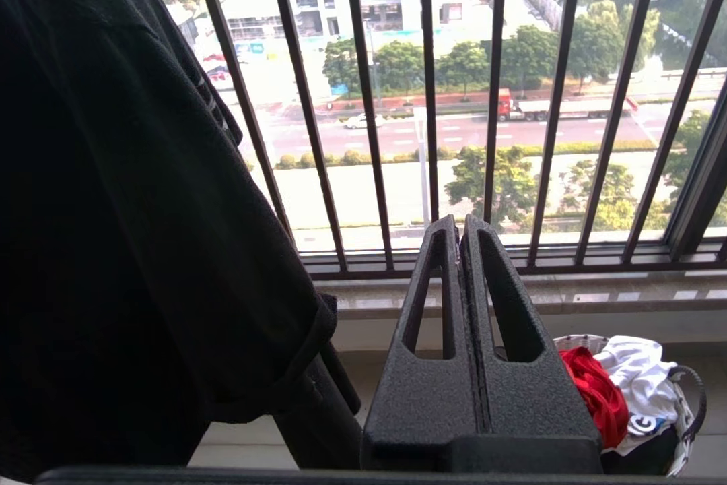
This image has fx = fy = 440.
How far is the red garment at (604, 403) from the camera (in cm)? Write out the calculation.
True size ≈ 19.6 cm
Edges: (578, 347), (621, 440)
Size in the image = √((621 − 578)² + (440 − 347)²) = 102 px
Distance = focal length × true size ÷ size in the image = 440 × 19.6 ÷ 102 = 84.5 cm
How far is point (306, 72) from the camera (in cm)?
83.9
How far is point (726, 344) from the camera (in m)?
1.240
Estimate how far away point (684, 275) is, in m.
1.160
